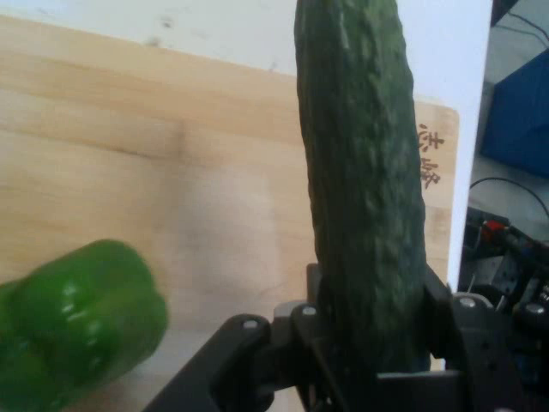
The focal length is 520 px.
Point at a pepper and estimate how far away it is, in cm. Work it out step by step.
Position in the image: (74, 330)
Endpoints: (40, 266), (97, 387)
Apparent size = sqrt((97 - 40)^2 + (387 - 266)^2) = 134 px
Real size ≈ 5.8 cm
Depth = focal length * real size / apparent size = 520 * 5.8 / 134 = 22.5 cm
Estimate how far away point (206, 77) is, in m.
0.329
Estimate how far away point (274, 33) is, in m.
0.358
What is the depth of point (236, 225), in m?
0.315
